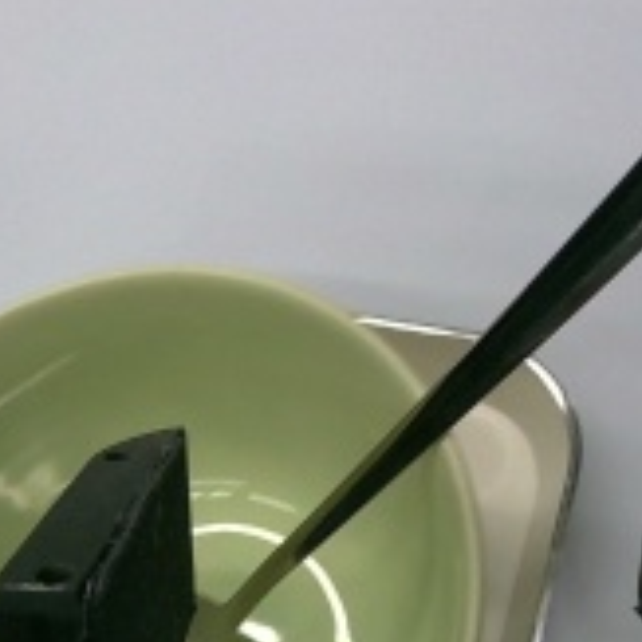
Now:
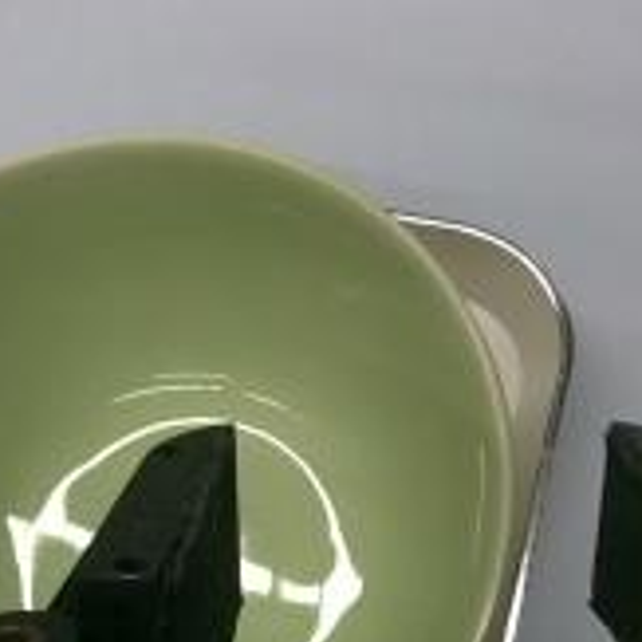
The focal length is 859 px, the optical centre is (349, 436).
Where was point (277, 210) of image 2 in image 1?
[275, 330]
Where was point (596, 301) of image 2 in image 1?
[611, 405]
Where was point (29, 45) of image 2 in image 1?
[90, 180]
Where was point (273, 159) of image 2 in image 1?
[268, 285]
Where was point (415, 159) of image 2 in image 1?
[437, 270]
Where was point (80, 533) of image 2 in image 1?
hidden
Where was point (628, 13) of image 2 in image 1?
out of view
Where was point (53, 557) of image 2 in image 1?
out of view
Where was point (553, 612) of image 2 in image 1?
out of view
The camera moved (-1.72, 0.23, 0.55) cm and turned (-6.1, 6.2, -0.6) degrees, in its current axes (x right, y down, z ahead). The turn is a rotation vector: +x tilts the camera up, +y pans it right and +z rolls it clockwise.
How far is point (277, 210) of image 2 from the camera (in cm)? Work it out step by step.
In image 1: (275, 330)
Lens distortion: small
Corrected for the turn = (275, 330) rotated by (6.1, -6.2, 0.6) degrees = (179, 232)
Shift in x = 179 − 277 = -98 px
Pixels from centre = 179 − 349 = -170 px
Depth = (focal length × move right − pixels from centre × move ahead) / shift = (859 × (-1.72) − (-170) × 0.55) / (-98) = (-1477.48 − (-93.5)) / (-98) = -1383.98 / (-98) = 14.1 cm
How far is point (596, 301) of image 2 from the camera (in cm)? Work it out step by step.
In image 1: (611, 405)
Lens distortion: small
Corrected for the turn = (611, 405) rotated by (6.1, -6.2, 0.6) degrees = (515, 317)
Shift in x = 515 − 596 = -81 px
Pixels from centre = 515 − 349 = 166 px
Depth = (focal length × move right − pixels from centre × move ahead) / shift = (859 × (-1.72) − 166 × 0.55) / (-81) = (-1477.48 − 91.3) / (-81) = -1568.78 / (-81) = 19.4 cm
